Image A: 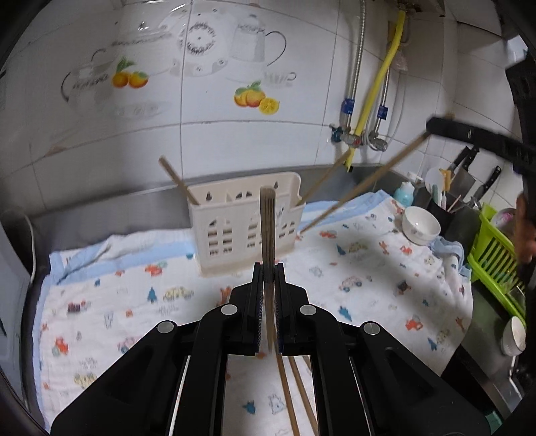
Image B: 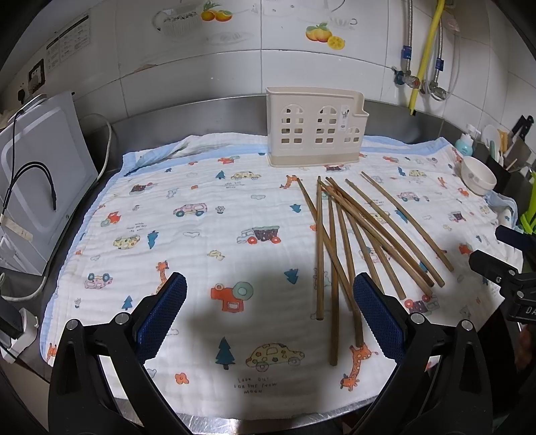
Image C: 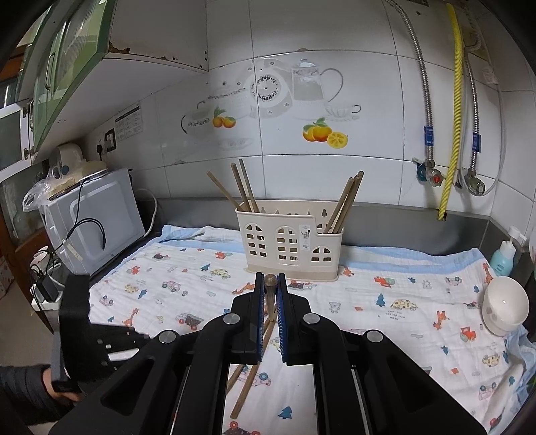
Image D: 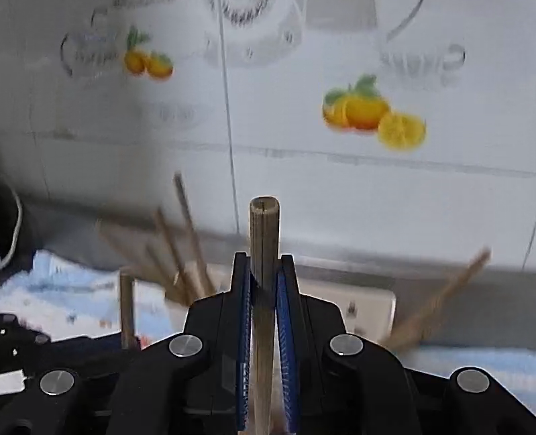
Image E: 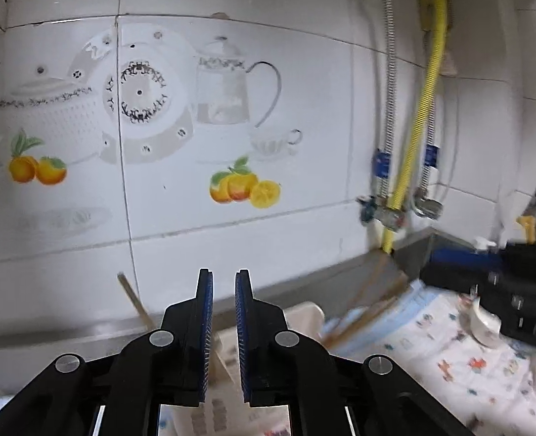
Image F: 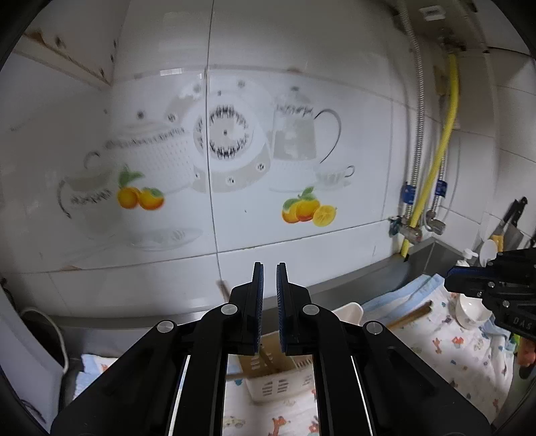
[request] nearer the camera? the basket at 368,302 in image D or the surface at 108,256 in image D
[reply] the basket at 368,302 in image D
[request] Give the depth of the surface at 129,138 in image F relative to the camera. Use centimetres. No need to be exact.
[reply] 19 cm
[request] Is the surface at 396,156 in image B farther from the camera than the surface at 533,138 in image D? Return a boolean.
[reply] true
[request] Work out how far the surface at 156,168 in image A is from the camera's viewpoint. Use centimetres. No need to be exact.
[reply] 34 cm
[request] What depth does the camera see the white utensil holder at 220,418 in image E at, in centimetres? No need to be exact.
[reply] 26 cm
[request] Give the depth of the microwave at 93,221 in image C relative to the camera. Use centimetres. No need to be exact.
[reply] 42 cm
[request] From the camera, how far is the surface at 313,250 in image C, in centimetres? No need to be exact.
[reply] 36 cm
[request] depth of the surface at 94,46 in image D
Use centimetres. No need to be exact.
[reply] 42 cm
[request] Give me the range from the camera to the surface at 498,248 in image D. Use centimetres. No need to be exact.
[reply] 39 cm
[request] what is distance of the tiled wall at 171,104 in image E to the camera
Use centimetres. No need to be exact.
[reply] 29 cm
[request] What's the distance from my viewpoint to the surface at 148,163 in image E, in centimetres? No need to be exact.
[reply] 30 cm
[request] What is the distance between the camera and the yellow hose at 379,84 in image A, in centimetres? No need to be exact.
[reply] 39 cm
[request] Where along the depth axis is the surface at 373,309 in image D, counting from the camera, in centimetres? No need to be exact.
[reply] 35 cm
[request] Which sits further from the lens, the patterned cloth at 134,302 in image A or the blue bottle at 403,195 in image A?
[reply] the blue bottle
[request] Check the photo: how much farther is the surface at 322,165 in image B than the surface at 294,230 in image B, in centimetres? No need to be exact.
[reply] 12 cm
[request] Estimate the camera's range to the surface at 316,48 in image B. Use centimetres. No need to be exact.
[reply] 34 cm
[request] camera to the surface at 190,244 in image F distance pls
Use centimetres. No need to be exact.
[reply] 27 cm
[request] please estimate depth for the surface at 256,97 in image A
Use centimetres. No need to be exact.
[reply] 35 cm
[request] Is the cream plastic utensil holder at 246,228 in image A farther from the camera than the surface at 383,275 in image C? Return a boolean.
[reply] false
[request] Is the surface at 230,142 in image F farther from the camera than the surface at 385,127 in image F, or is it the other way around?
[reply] the surface at 385,127 in image F
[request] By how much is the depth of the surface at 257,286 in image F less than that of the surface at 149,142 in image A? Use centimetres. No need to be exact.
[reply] 21 cm
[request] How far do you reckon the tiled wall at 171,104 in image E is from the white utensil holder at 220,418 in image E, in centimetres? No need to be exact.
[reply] 34 cm
